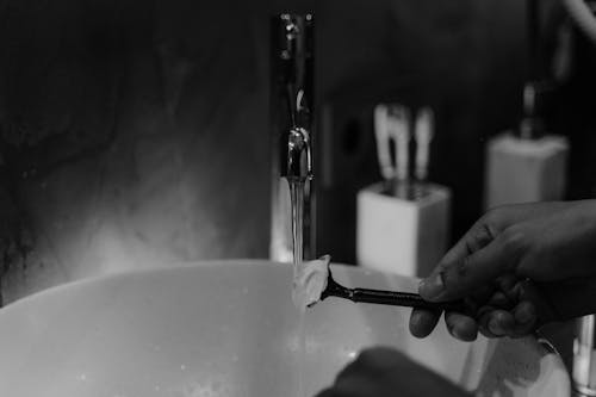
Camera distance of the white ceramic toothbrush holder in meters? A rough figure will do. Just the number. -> 1.2
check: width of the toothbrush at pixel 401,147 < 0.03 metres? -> yes
